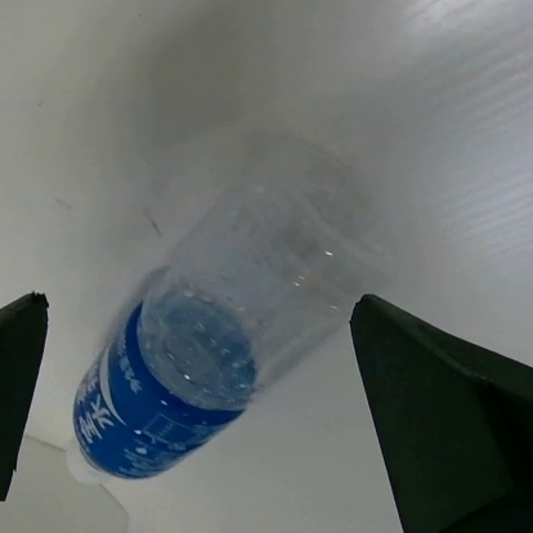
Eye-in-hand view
the blue-labelled bottle at x=173, y=390 lateral position vs fingertips (cm; count right as positive):
-1.1
